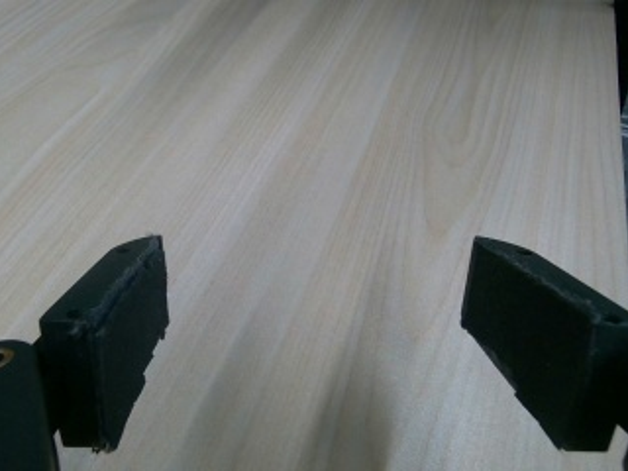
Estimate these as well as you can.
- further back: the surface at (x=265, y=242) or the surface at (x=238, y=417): the surface at (x=265, y=242)
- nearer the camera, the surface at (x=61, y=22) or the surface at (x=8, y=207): the surface at (x=8, y=207)
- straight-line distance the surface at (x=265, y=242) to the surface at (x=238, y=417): 2.4 inches
